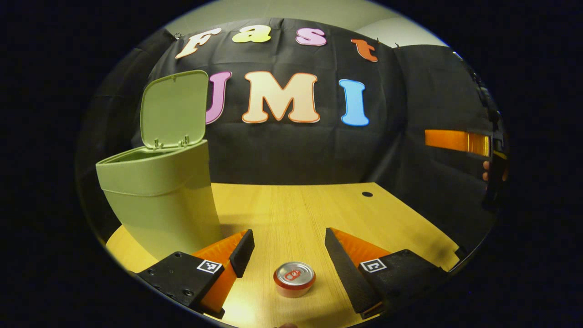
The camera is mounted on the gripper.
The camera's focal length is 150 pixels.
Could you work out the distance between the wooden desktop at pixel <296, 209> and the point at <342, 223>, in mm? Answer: About 164 millimetres
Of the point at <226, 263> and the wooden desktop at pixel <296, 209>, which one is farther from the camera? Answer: The wooden desktop at pixel <296, 209>
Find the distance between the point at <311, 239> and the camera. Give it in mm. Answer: About 332 millimetres
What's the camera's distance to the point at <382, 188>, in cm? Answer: About 63.2 centimetres
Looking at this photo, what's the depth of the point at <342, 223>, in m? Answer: About 0.396 metres
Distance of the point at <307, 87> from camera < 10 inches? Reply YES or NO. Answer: NO
